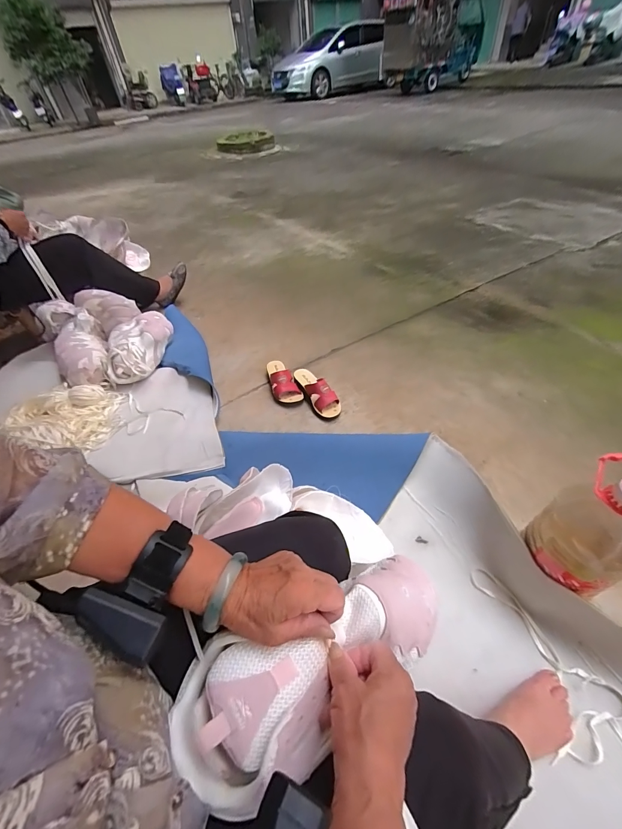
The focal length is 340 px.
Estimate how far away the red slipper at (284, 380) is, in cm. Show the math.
Opposite edges: (269, 362), (293, 404)
Actual size across the line of sight: about 17.0 cm
Size in the image = sqrt((293 - 269)^2 + (404 - 362)^2) = 48 px
Distance from the camera = focal length * actual size / size in the image = 340 * 17.0 / 48 = 120.4 cm
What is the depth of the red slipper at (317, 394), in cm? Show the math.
Opposite edges: (303, 368), (334, 419)
Actual size across the line of sight: about 19.6 cm
Size in the image = sqrt((334 - 303)^2 + (419 - 368)^2) = 60 px
Distance from the camera = focal length * actual size / size in the image = 340 * 19.6 / 60 = 111.1 cm
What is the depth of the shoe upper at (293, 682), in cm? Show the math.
Opposite edges: (174, 763), (433, 587)
Actual size across the line of sight: about 29.0 cm
Size in the image = sqrt((433 - 174)^2 + (763 - 587)^2) = 313 px
Distance from the camera = focal length * actual size / size in the image = 340 * 29.0 / 313 = 31.5 cm
